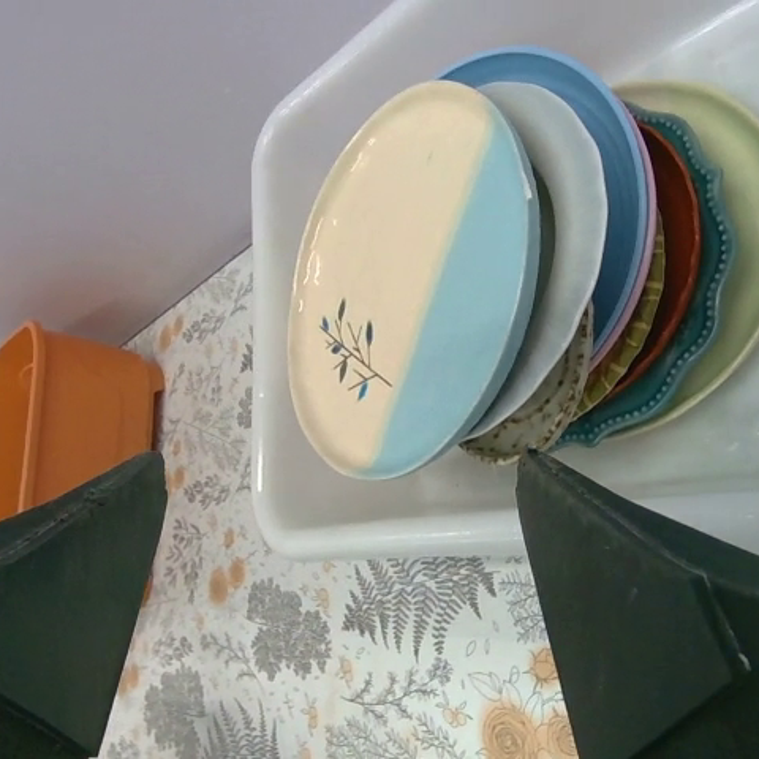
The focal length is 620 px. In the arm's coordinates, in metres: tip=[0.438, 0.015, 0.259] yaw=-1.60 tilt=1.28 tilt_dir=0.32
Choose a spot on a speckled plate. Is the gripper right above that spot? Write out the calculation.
Speckled plate: pixel (533, 427)
Spot straight below the gripper: (725, 505)
Offset right in the image ≈ -0.049 m
Offset up in the image ≈ 0.036 m
Image right, in the arm's axes = (cos(yaw), sin(yaw)) = (cos(-1.60), sin(-1.60)) = (-0.029, -1.000)
Image up, in the arm's axes = (-sin(yaw), cos(yaw)) = (1.000, -0.029)
Move = offset right · image right + offset up · image up = -0.049 · (-0.029, -1.000) + 0.036 · (1.000, -0.029) = (0.037, 0.048) m
New position = tip + move = (0.438, 0.015) + (0.037, 0.048) = (0.475, 0.063) m
Distance to move = √(0.037² + 0.048²) = 0.061 m
Lined up (within 0.02 m)? 0.061 ≥ 0.02, so no
